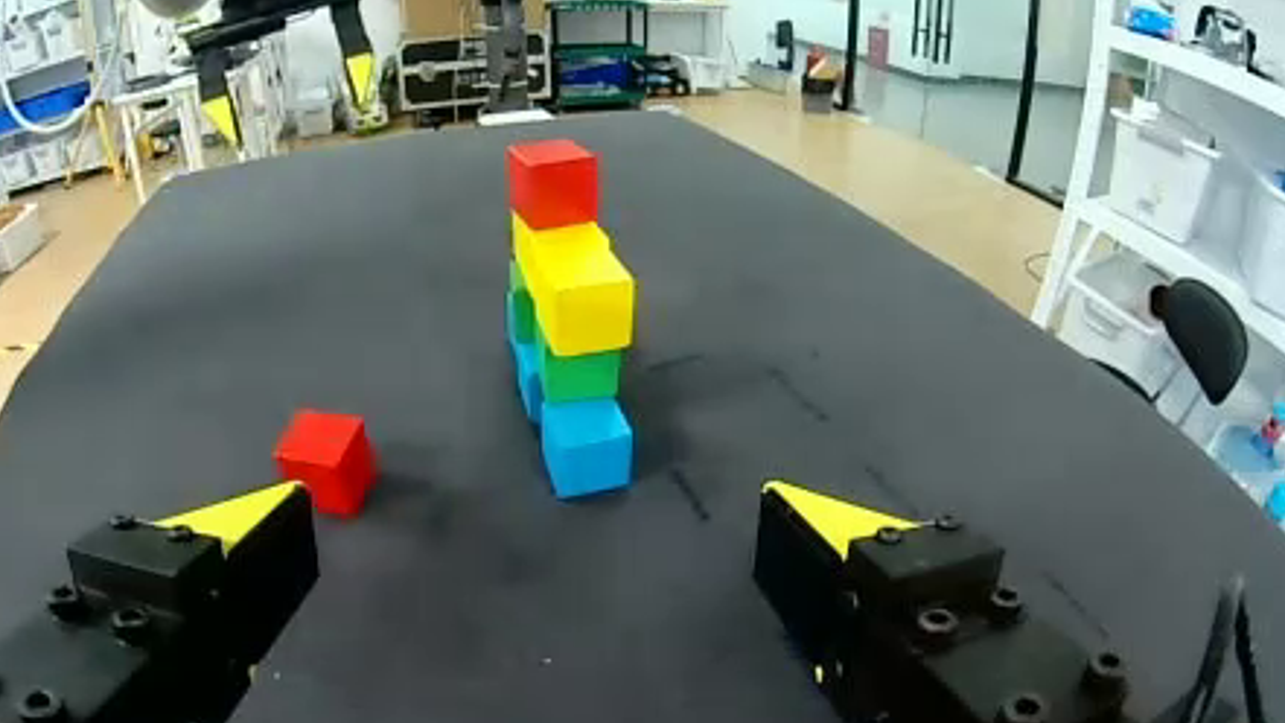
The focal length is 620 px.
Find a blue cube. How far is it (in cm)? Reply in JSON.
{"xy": [587, 441], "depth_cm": 23.0}
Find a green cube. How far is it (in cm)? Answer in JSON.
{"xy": [575, 377], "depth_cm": 24.4}
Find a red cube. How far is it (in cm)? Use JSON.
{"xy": [321, 450], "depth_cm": 22.3}
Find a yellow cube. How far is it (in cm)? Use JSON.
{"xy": [581, 290], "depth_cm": 21.9}
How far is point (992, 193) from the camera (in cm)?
265.5
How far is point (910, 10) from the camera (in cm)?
332.3
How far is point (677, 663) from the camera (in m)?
0.170
